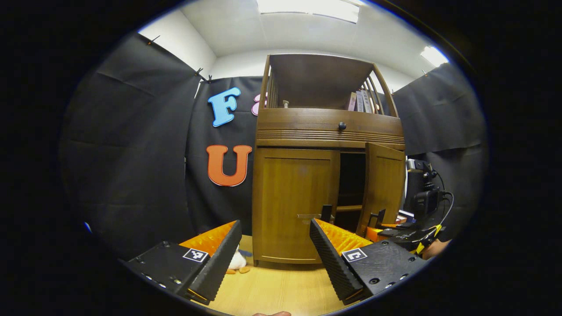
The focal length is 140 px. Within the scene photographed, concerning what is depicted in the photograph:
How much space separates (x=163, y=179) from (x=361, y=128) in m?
0.954

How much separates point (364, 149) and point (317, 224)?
370 mm

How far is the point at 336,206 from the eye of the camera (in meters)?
0.423

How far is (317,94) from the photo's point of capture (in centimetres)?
82.5

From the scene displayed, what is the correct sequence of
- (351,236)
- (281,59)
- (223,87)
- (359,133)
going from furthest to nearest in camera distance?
(223,87), (281,59), (359,133), (351,236)

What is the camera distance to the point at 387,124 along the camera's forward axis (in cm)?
38.4

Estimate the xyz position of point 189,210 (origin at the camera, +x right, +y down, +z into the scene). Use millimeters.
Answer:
(-625, 396, 761)

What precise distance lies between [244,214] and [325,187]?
0.629 meters

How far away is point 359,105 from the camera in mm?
616

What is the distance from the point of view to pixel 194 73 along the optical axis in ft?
2.249

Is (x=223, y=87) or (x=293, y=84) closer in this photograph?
(x=293, y=84)

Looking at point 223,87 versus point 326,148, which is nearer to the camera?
point 326,148

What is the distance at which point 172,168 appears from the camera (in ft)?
2.102

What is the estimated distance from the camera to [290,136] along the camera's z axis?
419 mm

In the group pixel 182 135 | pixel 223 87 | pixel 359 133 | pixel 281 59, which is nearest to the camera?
pixel 359 133

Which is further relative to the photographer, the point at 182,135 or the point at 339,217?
the point at 182,135

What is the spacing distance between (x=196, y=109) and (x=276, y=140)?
780mm

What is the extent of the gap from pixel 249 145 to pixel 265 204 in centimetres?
51.9

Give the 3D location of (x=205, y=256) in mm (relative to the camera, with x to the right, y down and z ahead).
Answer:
(-49, 73, 62)

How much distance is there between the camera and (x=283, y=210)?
427 millimetres

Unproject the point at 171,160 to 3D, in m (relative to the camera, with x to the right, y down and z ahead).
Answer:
(-0.622, 0.007, 0.635)

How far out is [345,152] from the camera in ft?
1.347

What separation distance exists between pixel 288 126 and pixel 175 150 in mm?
689
